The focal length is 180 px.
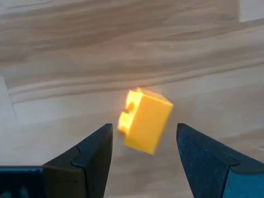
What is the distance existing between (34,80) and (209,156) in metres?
0.121

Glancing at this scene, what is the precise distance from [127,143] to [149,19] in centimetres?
8.3

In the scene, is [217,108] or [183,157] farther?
[217,108]

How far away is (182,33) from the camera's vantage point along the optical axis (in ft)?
0.403

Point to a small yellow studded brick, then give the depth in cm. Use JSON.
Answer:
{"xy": [146, 126], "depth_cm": 10.2}

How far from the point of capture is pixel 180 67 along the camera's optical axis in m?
0.127

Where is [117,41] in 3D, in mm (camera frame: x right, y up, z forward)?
(-10, 40, 123)

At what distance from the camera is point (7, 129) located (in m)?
0.133

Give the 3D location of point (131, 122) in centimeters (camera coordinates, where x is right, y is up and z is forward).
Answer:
(0.0, -1.3, 10.2)

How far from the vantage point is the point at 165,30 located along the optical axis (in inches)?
4.81

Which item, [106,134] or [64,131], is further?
[64,131]

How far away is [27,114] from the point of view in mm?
131

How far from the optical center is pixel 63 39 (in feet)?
0.399

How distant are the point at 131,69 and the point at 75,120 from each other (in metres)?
0.056

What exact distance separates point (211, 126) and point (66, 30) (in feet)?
0.414

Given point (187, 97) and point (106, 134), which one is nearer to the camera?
point (106, 134)

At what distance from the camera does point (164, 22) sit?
0.121 metres

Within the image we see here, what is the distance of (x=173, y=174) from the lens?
0.144 metres
